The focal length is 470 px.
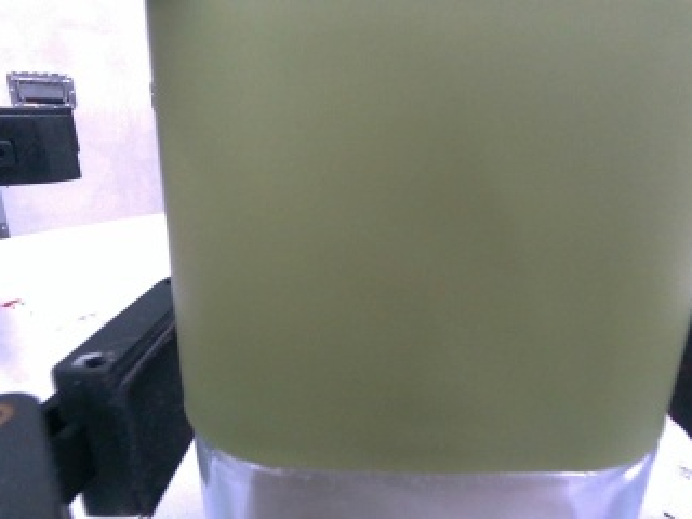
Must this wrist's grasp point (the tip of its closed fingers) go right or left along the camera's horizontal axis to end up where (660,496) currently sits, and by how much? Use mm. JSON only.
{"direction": "right", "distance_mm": 75}

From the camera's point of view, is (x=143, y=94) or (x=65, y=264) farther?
(x=143, y=94)

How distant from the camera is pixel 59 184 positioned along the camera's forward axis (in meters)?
1.52

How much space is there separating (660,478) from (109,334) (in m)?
0.16

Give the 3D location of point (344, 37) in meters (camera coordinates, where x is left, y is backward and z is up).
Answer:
(0.000, -0.034, 0.016)

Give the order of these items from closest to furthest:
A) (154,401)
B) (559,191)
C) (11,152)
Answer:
(559,191), (154,401), (11,152)

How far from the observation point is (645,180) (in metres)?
0.04

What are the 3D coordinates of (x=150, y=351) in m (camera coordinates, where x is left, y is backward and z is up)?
(0.025, -0.063, -0.012)

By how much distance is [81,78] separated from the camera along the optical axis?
1.51 m

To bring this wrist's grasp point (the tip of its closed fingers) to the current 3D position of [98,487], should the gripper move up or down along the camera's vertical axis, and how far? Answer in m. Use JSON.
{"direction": "down", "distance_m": 0.020}

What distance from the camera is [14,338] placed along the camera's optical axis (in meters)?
0.22

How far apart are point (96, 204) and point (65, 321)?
153.8 centimetres

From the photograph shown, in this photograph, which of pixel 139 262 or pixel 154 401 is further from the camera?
pixel 139 262

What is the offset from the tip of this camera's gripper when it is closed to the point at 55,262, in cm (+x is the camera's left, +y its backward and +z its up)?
(20.6, -20.7, 0.6)

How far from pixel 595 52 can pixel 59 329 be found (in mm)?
255

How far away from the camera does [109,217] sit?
1.64 metres

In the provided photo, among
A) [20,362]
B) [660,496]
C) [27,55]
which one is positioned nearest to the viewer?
[660,496]

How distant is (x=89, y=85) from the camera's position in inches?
59.91

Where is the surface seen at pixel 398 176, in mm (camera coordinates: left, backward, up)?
(-4, -38, 7)

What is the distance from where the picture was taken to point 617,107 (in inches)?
1.28

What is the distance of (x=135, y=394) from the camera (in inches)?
2.30

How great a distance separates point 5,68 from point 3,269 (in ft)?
4.64

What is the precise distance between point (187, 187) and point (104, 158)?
1.75 m

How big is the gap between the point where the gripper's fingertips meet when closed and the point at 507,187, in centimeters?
7.8

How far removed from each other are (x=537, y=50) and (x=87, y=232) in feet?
1.34

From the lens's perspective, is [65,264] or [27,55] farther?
[27,55]

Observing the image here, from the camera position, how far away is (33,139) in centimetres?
16.8
